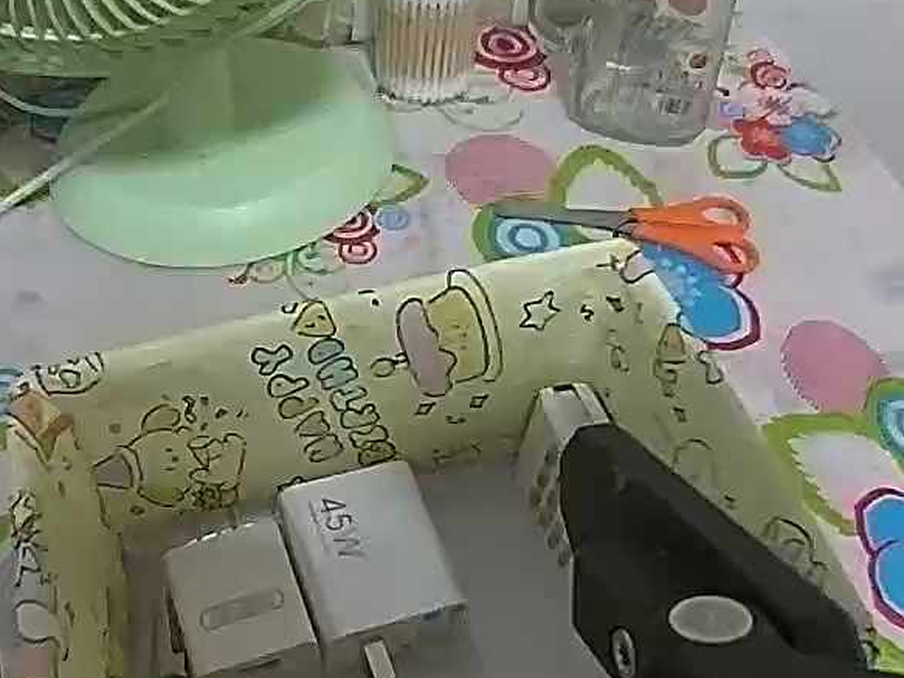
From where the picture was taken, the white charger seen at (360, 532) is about 29.5 cm away.
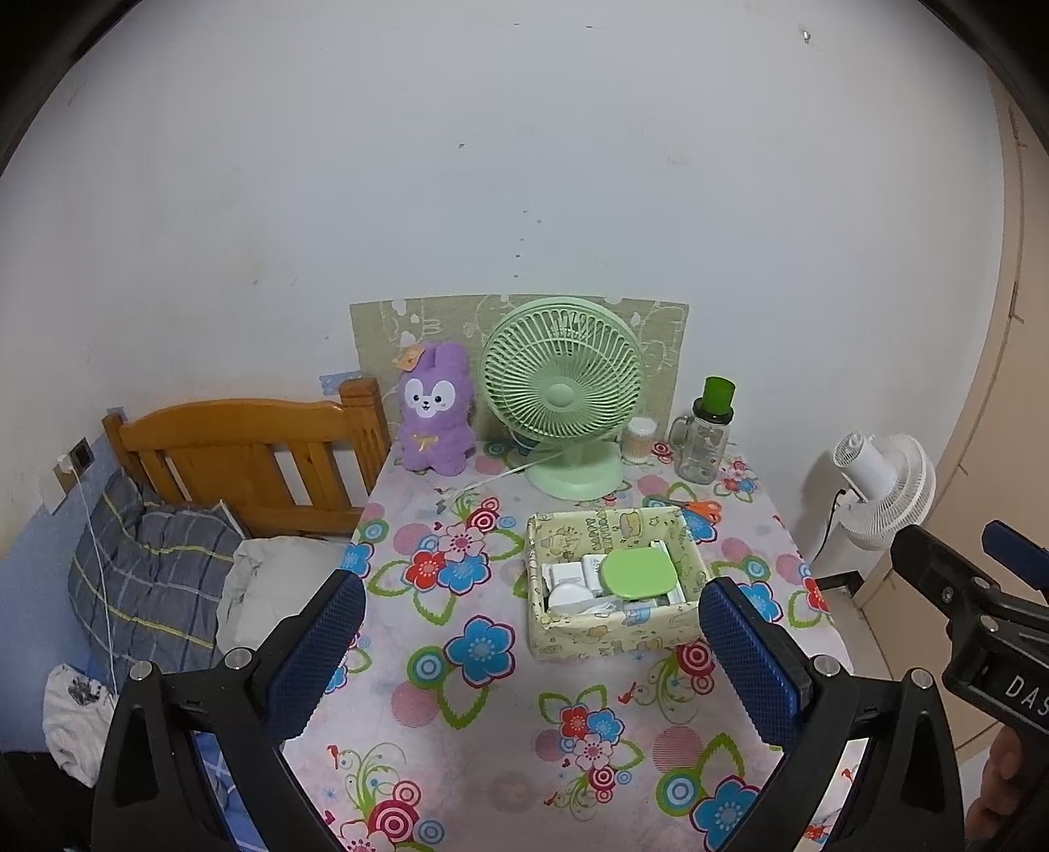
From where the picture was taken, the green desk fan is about 46.5 cm away.
